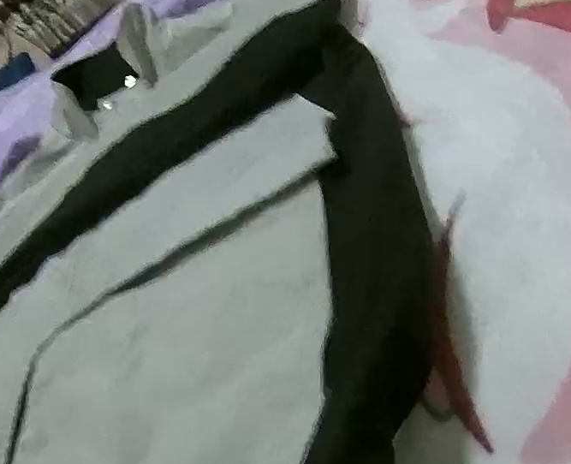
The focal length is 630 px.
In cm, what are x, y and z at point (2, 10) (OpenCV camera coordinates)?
(-113.2, -98.0, 235.7)

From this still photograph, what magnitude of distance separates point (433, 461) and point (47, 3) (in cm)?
259.7

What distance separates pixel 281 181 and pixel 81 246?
0.202 m

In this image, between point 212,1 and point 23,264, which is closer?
point 23,264

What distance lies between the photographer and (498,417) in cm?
15.6

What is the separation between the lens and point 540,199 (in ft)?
0.678

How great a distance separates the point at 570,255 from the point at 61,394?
0.798 ft

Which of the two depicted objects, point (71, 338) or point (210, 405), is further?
point (71, 338)

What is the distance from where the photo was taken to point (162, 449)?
214mm

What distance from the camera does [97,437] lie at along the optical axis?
25.0 centimetres

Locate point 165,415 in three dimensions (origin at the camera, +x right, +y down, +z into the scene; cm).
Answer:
(-4.5, 6.8, 22.9)

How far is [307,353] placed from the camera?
20.2 centimetres

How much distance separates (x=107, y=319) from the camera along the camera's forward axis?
322mm

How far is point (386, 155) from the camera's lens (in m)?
0.272

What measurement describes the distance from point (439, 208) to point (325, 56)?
0.613ft

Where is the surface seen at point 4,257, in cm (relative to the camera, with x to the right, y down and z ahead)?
(-25.3, 1.5, 53.7)

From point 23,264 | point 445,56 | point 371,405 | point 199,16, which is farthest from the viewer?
point 199,16

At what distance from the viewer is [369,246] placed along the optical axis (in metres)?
0.227

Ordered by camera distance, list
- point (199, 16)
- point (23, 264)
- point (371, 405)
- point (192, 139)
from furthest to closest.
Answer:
point (199, 16) → point (23, 264) → point (192, 139) → point (371, 405)

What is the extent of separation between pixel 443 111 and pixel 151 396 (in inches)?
7.24

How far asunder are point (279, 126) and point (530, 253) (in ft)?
0.678

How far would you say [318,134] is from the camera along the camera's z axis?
0.316m
